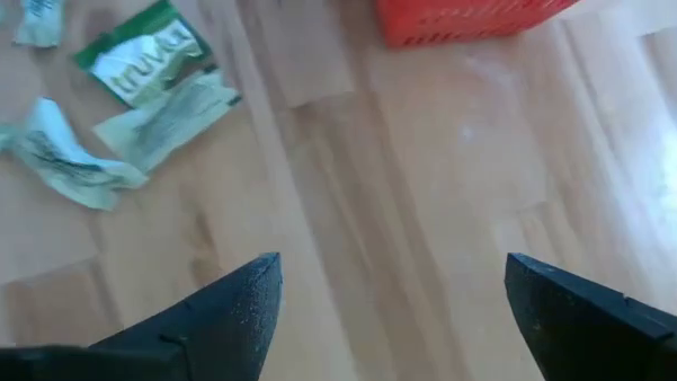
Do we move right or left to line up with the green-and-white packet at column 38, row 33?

left

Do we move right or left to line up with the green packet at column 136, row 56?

left

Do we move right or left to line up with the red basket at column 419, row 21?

right

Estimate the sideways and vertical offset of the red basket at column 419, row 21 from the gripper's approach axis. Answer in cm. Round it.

2 right and 8 up

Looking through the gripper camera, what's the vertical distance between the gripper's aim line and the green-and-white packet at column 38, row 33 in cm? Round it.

7 up

